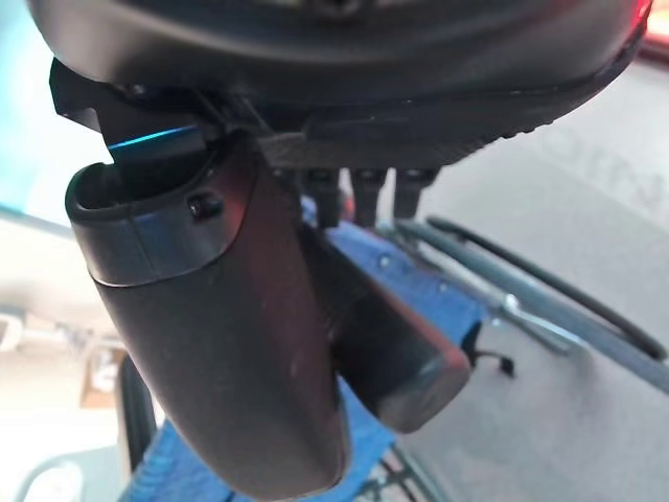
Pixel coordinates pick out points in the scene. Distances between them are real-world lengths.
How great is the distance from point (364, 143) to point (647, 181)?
2.947 feet

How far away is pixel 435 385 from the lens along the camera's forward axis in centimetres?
9.3

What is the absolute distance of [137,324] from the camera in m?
0.061

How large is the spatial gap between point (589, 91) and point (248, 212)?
70 mm

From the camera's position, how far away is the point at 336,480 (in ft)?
0.279

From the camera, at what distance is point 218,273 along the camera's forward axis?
0.191ft

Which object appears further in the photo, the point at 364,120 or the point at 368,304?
the point at 368,304

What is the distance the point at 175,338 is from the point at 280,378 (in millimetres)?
23

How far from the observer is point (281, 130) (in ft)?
0.220

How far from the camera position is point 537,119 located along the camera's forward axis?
0.212 ft

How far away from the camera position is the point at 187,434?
2.84 inches

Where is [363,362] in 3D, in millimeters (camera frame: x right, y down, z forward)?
(9, 32, 96)

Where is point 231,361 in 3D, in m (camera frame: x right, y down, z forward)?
(-0.021, 0.021, 0.065)

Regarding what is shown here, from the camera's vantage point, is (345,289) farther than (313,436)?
Yes

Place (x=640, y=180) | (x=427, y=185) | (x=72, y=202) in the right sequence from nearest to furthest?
(x=72, y=202) → (x=427, y=185) → (x=640, y=180)

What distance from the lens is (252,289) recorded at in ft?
0.205

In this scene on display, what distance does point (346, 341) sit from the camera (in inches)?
3.90

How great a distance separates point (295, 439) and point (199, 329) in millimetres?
37

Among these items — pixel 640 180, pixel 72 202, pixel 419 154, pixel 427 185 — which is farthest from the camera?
pixel 640 180

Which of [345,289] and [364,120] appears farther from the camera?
[345,289]

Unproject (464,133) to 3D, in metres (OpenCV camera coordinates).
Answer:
(0.028, -0.027, 0.068)

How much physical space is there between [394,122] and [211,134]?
36mm
